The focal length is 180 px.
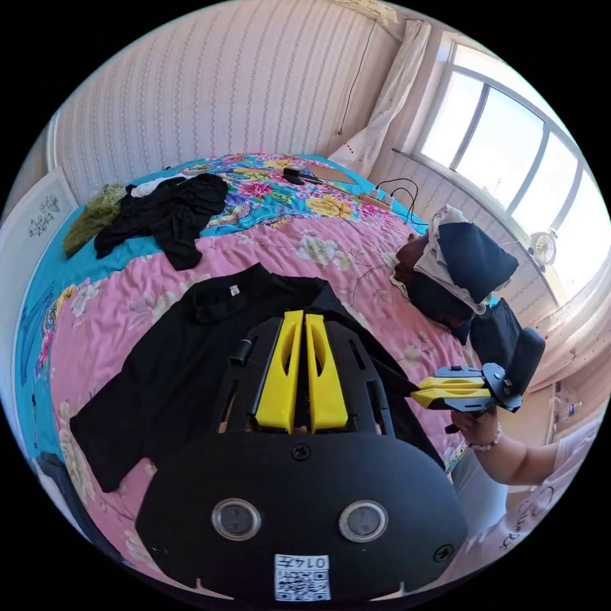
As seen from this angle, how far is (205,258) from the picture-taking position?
38.7 centimetres

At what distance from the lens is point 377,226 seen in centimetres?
69.6

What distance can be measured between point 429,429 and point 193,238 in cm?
75.5

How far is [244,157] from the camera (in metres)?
0.96

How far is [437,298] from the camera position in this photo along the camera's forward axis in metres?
0.41

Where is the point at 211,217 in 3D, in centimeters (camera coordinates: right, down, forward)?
(-33.0, -32.3, 51.8)

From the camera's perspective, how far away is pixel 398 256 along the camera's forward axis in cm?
51.0

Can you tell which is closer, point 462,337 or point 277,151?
point 462,337

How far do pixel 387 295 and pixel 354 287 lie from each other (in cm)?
10.0

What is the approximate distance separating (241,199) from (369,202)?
66.8 cm

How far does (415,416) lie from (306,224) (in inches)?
23.89

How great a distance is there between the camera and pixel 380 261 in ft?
1.72

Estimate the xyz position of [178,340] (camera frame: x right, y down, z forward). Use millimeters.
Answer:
(-240, 54, 281)

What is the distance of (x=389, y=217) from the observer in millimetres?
793

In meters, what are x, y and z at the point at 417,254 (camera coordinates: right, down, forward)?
(0.330, -0.171, 0.462)

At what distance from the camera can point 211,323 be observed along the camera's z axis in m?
0.32

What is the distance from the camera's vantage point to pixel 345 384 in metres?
0.07

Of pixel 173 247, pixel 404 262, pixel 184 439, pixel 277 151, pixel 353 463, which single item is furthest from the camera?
pixel 277 151

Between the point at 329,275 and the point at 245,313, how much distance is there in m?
0.23

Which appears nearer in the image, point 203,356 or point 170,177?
point 203,356

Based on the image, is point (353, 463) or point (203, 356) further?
point (203, 356)

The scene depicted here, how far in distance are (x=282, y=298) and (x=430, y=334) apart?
1.274 ft

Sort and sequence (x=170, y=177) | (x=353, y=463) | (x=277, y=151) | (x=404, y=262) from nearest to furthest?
(x=353, y=463) → (x=404, y=262) → (x=170, y=177) → (x=277, y=151)
